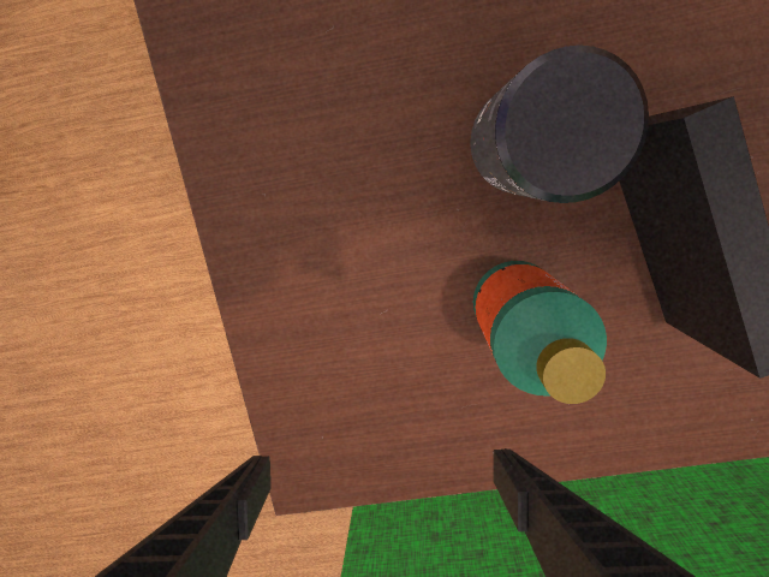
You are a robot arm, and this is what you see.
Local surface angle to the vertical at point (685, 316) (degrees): 0 deg
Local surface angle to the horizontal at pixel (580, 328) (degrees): 55 deg
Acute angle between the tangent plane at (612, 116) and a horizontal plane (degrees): 0 deg
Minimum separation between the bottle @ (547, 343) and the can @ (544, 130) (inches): 1.9 inches
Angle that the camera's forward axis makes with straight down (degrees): 14 deg
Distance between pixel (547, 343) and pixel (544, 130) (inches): 4.2 inches
